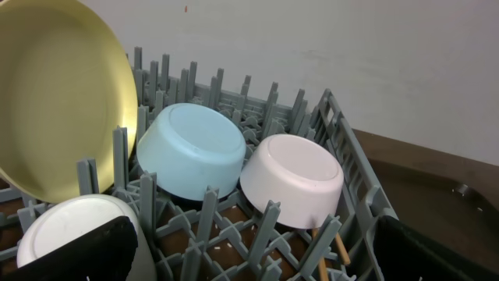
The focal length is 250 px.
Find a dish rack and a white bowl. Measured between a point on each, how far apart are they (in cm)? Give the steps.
Dish rack: pixel (366, 199), depth ≈ 25.9 cm
White bowl: pixel (291, 175), depth ≈ 24.3 cm
Gap across the image ≈ 8.4 cm
Depth gap = 25.9 - 24.3 = 1.6 cm
Total distance = √(gap across the image² + depth gap²) = √(8.4² + 1.6²) = 8.6 cm
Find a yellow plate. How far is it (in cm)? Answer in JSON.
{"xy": [68, 97], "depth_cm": 24.5}
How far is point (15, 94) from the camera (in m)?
0.198
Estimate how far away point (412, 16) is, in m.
0.500
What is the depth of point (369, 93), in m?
0.582
